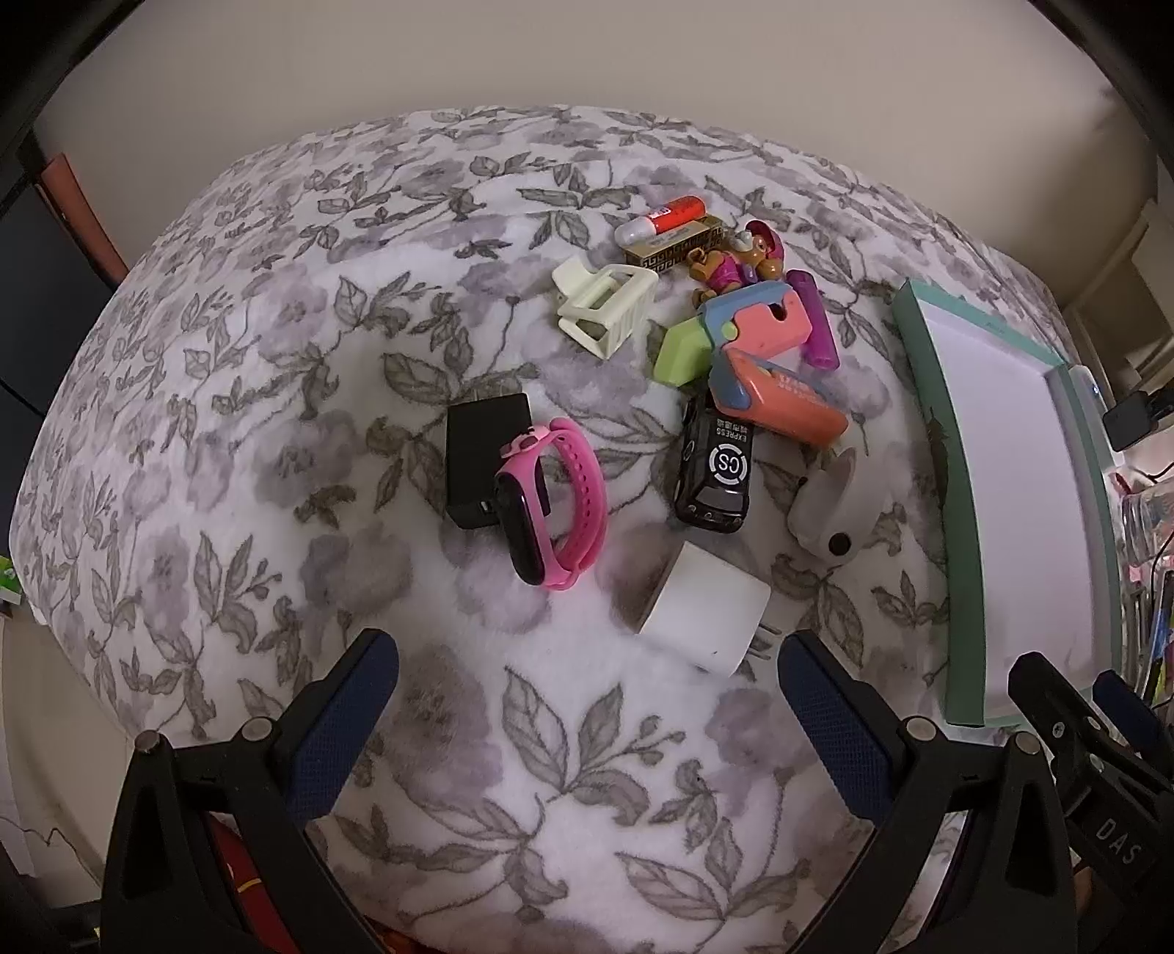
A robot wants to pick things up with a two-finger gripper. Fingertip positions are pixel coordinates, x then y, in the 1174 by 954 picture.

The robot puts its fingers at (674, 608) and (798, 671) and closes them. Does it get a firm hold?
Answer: No

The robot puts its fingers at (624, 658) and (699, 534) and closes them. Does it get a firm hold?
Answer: Yes

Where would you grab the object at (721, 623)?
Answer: [[630, 578], [761, 646]]

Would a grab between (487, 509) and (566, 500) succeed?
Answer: Yes

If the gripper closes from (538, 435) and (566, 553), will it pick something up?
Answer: No

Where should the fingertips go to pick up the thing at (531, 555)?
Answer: [[487, 491], [616, 492]]

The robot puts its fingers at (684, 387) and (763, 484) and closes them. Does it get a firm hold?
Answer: Yes

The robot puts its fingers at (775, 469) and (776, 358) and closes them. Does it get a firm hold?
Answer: Yes

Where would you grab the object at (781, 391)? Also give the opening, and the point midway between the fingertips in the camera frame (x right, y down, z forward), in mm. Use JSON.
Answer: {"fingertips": [[679, 426], [843, 440]], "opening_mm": 90, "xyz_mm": [89, -35, 206]}

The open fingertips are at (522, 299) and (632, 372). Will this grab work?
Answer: Yes

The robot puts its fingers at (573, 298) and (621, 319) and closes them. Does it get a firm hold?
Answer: No

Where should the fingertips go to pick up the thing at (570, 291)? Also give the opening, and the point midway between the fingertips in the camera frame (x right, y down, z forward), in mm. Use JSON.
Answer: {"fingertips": [[548, 285], [650, 335]], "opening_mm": 68, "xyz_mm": [7, -108, 234]}

